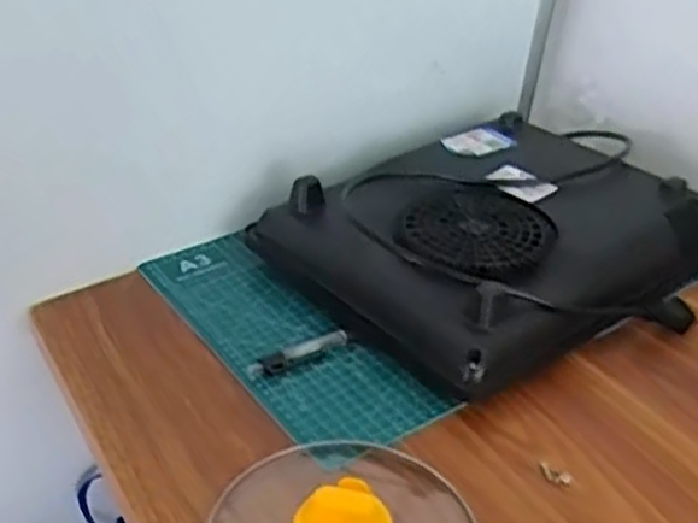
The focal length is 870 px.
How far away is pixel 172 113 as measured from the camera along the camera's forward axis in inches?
25.73

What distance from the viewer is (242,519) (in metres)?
0.566

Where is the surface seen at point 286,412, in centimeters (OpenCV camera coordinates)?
(-4.4, 10.7, 61.9)

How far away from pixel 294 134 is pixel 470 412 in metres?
0.330

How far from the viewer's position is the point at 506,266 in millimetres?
665

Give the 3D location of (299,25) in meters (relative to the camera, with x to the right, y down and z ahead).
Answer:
(-0.040, -0.191, 0.709)

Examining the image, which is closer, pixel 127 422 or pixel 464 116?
pixel 127 422

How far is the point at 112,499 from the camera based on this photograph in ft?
3.060

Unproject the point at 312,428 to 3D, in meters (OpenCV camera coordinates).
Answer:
(-0.025, 0.116, 0.608)

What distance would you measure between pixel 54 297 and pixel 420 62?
0.409 m

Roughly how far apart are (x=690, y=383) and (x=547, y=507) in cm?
17.2

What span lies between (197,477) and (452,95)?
0.515 metres

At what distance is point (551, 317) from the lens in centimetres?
66.0

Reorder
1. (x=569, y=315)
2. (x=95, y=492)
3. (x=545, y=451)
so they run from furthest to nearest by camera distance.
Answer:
(x=95, y=492) → (x=569, y=315) → (x=545, y=451)

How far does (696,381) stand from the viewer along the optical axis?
0.651 metres

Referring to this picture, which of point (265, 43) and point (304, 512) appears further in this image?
point (265, 43)

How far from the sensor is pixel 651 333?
697mm

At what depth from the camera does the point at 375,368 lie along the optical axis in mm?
656

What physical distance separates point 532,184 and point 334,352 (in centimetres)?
24.3

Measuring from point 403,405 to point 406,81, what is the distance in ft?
1.196

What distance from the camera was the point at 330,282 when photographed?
728mm

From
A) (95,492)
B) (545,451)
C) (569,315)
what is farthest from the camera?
(95,492)

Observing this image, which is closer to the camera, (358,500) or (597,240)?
(358,500)
